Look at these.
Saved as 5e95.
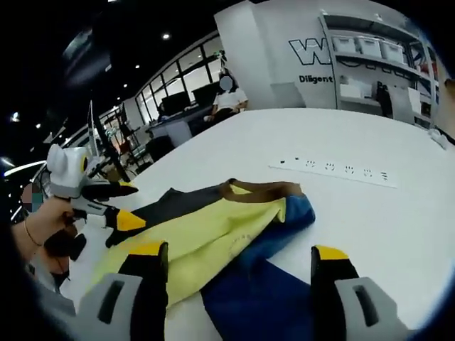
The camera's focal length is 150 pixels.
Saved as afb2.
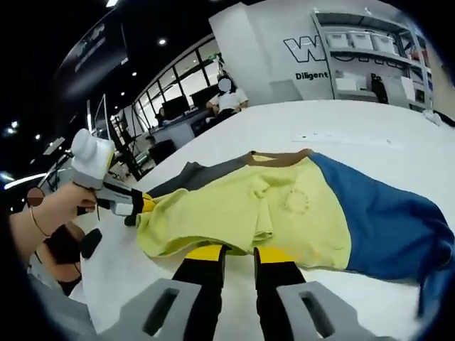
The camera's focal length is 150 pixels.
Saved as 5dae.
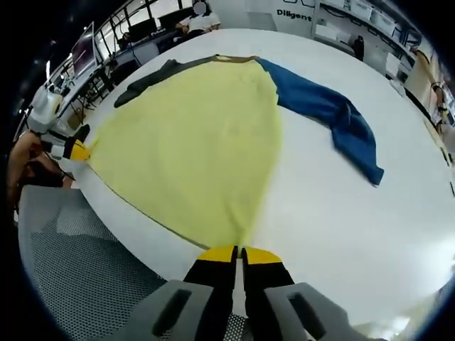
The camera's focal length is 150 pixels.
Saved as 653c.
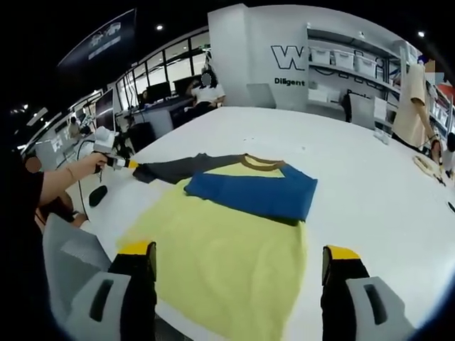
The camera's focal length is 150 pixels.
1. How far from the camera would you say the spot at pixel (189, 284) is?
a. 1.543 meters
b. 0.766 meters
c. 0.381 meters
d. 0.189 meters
d
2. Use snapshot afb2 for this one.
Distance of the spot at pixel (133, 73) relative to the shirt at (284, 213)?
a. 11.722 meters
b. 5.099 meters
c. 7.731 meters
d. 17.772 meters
b
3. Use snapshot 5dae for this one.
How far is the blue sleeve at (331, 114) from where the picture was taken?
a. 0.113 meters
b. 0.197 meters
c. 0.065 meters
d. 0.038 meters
b
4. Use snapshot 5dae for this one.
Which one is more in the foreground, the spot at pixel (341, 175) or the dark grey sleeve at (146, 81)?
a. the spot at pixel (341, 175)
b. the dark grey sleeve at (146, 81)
a
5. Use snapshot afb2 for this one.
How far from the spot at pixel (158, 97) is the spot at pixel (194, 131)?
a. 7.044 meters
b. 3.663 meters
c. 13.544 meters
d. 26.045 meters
b
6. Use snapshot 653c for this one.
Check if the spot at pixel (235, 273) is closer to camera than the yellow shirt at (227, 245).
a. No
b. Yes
b
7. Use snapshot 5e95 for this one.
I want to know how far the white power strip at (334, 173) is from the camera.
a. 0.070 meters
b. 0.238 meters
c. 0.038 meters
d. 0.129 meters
b
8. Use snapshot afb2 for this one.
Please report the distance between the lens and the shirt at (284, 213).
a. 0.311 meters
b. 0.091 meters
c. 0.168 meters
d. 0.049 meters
c
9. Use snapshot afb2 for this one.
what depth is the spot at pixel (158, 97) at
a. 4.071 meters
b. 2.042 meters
a
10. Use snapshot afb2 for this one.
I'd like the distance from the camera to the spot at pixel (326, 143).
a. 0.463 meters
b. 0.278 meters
b
